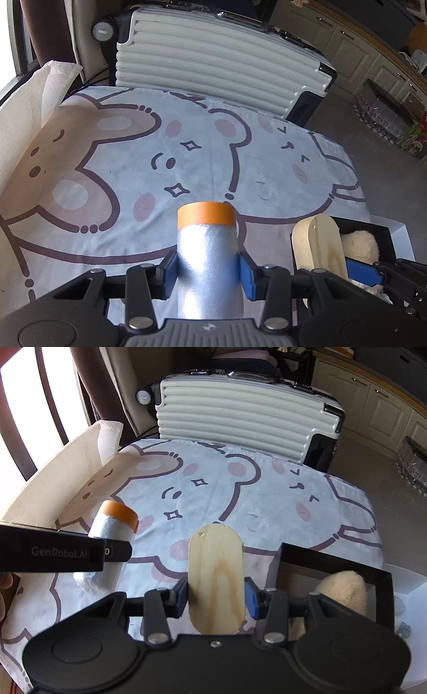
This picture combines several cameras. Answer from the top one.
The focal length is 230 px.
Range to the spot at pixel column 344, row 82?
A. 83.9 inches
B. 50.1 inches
B
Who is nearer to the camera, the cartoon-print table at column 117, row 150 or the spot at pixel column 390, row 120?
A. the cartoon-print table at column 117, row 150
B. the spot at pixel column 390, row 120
A
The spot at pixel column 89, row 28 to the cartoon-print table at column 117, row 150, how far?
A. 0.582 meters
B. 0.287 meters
B
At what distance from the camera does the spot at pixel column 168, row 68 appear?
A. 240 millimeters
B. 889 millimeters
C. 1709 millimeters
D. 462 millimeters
D
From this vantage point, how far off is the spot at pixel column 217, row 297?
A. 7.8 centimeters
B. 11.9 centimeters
B
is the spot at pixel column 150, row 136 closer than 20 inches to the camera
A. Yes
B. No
A
